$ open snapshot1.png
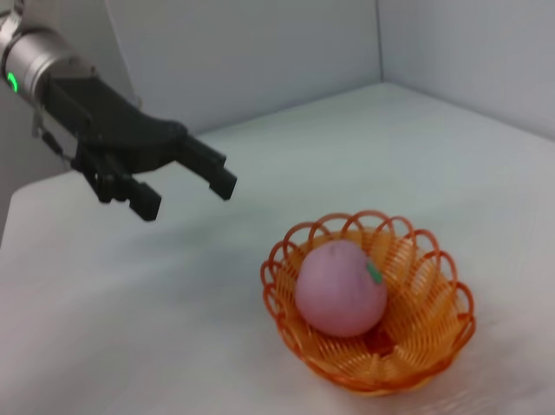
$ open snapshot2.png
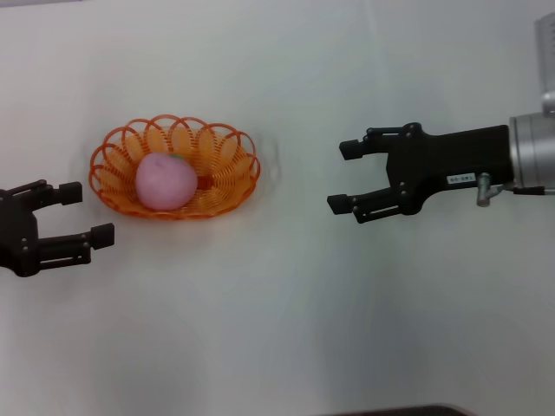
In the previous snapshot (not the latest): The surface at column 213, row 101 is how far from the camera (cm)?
81.2 cm

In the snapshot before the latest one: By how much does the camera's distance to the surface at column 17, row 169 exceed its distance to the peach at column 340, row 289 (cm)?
81.0 cm

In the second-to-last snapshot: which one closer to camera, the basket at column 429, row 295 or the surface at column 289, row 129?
the basket at column 429, row 295

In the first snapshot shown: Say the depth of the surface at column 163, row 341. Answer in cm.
40.0 cm

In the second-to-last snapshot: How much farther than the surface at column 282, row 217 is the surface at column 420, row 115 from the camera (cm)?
17.8 cm

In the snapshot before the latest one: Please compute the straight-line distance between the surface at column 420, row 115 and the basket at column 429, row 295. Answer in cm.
41.2 cm

